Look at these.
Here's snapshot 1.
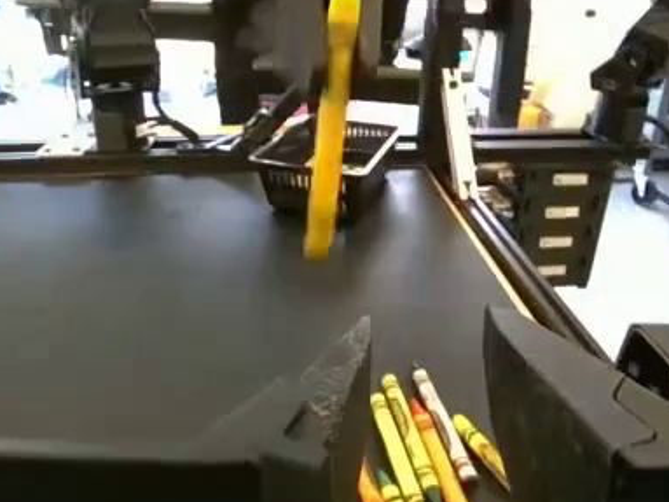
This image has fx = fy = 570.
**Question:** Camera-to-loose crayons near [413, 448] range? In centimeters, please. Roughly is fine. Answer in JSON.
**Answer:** {"answer_cm": 28}

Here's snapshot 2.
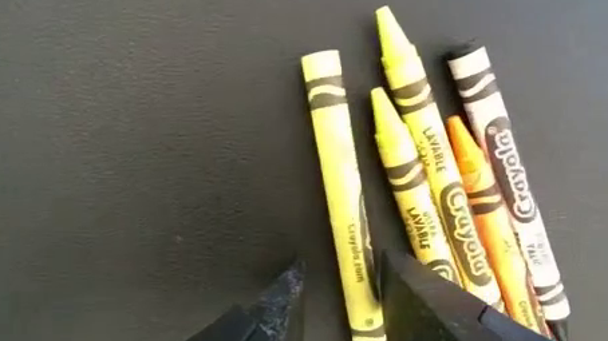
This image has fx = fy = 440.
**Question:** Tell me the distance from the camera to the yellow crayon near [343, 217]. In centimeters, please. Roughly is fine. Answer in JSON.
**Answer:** {"answer_cm": 10}

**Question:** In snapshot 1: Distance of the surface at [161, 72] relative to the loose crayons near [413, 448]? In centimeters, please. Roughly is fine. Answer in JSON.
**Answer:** {"answer_cm": 51}

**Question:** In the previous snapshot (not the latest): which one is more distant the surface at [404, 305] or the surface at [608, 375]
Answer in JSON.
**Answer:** {"answer": "surface at [404, 305]"}

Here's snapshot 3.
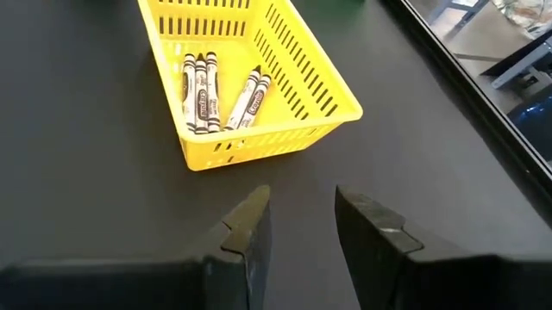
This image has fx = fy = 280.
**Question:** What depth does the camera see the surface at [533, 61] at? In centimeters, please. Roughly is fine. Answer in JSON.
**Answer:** {"answer_cm": 233}

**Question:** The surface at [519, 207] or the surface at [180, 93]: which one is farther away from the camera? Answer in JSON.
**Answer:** {"answer": "surface at [519, 207]"}

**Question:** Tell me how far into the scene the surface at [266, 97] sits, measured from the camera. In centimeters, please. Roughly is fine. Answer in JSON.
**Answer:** {"answer_cm": 23}

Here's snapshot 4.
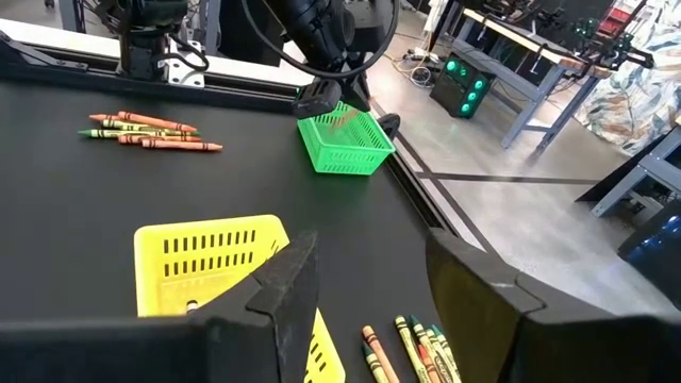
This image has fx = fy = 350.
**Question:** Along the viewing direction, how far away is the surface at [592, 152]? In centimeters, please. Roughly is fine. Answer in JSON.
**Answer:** {"answer_cm": 382}

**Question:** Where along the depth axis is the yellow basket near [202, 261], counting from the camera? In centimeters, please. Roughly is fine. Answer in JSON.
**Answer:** {"answer_cm": 30}

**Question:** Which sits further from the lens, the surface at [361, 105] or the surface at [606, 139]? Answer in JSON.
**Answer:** {"answer": "surface at [606, 139]"}

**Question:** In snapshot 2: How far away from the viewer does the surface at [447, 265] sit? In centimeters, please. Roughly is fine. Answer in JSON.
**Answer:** {"answer_cm": 11}

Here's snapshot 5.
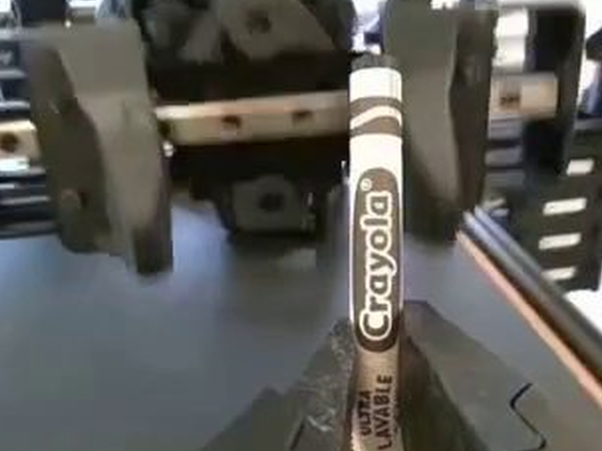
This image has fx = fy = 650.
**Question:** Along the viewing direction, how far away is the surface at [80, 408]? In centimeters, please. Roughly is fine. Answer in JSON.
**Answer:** {"answer_cm": 35}

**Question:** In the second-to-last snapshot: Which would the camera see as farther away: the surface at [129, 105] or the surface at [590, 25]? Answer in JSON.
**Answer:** {"answer": "surface at [590, 25]"}

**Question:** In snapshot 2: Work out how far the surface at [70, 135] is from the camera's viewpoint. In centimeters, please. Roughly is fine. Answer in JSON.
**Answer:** {"answer_cm": 9}

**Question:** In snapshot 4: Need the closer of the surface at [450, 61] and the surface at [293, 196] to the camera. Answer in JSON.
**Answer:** {"answer": "surface at [293, 196]"}

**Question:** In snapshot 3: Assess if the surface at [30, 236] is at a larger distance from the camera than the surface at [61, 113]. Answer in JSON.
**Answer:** {"answer": false}

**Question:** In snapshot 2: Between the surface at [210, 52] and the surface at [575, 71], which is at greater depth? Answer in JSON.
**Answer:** {"answer": "surface at [575, 71]"}

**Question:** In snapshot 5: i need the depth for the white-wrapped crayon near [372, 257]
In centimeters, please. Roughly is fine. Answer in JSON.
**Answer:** {"answer_cm": 10}

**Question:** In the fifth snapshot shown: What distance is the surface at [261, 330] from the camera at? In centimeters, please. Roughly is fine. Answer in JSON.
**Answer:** {"answer_cm": 41}

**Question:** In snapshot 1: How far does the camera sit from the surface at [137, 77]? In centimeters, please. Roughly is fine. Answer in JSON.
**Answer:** {"answer_cm": 62}

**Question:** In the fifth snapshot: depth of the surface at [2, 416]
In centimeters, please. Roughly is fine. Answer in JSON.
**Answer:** {"answer_cm": 34}

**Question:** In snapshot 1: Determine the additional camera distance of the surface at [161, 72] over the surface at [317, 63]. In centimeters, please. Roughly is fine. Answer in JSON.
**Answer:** {"answer_cm": 47}

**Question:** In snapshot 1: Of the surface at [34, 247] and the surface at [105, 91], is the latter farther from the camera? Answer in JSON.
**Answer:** {"answer": true}

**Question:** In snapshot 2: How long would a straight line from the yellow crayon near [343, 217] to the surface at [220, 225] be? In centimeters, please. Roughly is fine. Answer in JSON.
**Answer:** {"answer_cm": 3}

